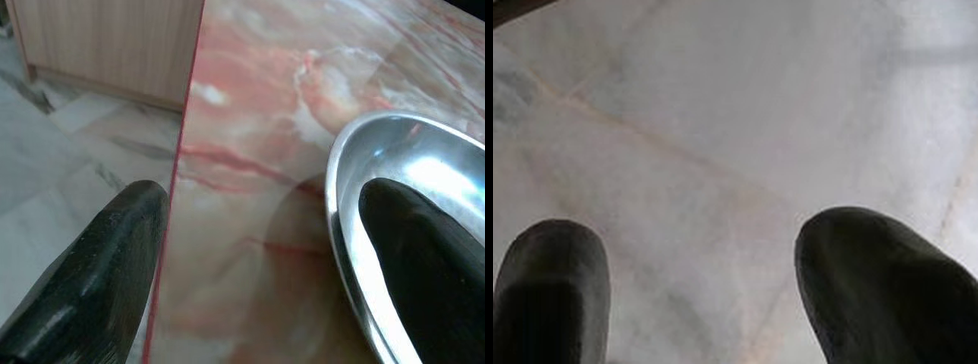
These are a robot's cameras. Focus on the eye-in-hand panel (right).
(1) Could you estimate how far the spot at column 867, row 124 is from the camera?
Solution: roughly 673 mm
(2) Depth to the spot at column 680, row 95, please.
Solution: roughly 659 mm
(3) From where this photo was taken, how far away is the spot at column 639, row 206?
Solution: roughly 641 mm
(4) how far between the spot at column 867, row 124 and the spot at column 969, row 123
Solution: roughly 96 mm
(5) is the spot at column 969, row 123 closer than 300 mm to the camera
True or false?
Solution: false
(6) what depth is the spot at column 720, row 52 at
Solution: roughly 667 mm
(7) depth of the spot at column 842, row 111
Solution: roughly 672 mm
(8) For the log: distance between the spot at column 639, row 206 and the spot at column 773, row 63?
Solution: roughly 192 mm
